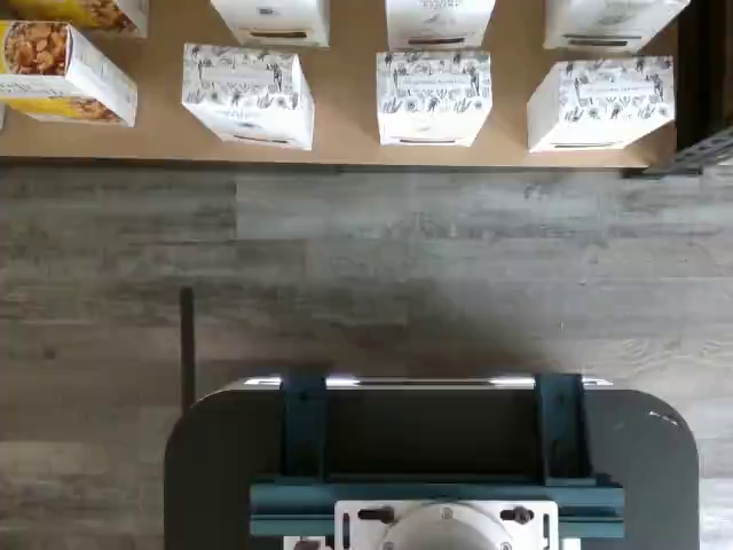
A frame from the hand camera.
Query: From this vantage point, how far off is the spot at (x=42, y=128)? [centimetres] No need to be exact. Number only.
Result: 94
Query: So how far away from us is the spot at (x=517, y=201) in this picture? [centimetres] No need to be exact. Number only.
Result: 99
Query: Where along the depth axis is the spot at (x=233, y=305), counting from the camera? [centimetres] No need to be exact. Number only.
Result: 100
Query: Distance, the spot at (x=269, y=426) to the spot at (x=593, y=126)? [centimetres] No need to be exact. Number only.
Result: 47
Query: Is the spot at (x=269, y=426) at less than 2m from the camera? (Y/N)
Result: Y
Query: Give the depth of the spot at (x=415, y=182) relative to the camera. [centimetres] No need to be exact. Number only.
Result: 100
